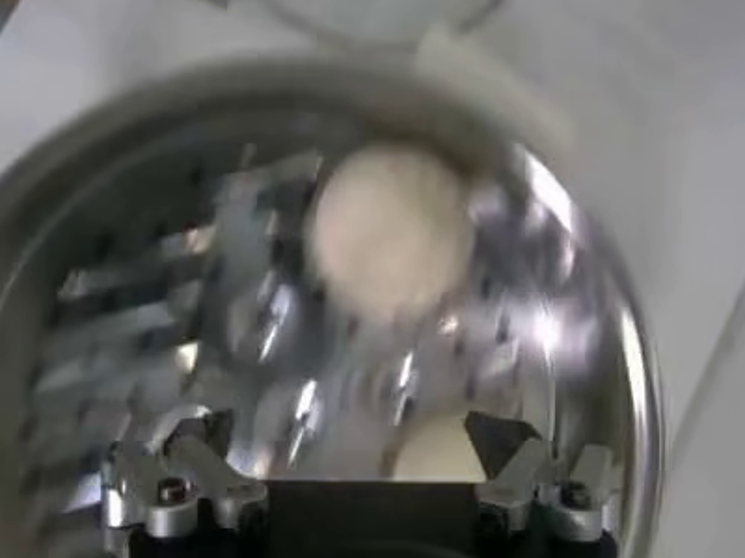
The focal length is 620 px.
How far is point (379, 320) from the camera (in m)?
0.31
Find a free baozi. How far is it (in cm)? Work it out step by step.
Position in the image: (388, 224)
Edges: (326, 297), (451, 172)
Apparent span = √((451 - 326)² + (297 - 172)²) = 177 px
True span ≈ 8.3 cm
Distance from the camera = focal length · true span / apparent span = 620 · 8.3 / 177 = 29.1 cm
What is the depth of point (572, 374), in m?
0.30
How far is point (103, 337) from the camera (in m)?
0.28
